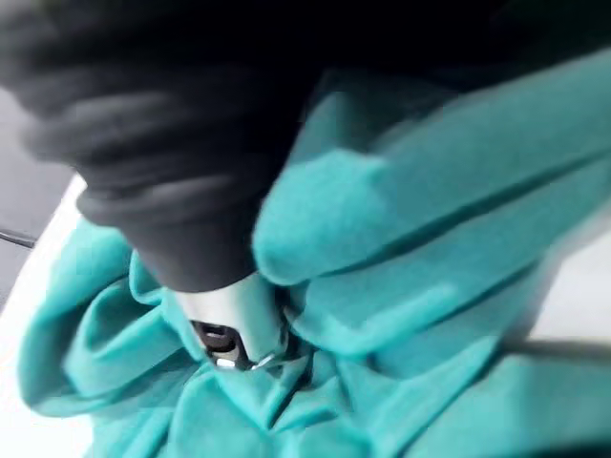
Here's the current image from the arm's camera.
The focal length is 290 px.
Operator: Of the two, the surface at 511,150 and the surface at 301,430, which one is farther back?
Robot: surface at 301,430
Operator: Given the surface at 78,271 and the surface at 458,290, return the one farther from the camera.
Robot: surface at 78,271
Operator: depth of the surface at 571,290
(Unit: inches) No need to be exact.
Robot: 3
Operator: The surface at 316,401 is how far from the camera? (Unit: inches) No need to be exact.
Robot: 3
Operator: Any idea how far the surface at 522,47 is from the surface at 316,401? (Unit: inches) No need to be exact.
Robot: 4
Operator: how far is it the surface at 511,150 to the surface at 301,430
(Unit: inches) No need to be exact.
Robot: 3
